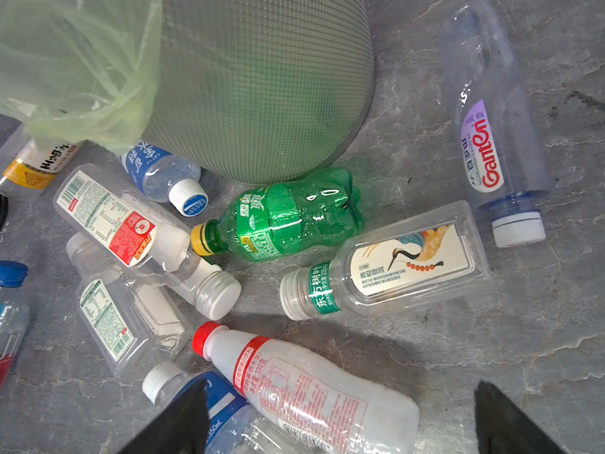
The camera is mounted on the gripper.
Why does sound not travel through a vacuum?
Sound needs particles to carry its vibrations, and a vacuum has none.

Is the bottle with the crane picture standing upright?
No, it is lying on its side.

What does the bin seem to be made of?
Fine mesh, probably metal.

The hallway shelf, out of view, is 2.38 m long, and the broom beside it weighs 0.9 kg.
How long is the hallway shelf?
The hallway shelf is 2.38 m long.

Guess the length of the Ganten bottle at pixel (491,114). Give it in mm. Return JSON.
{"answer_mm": 183}

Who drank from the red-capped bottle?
Can't tell from the photo.

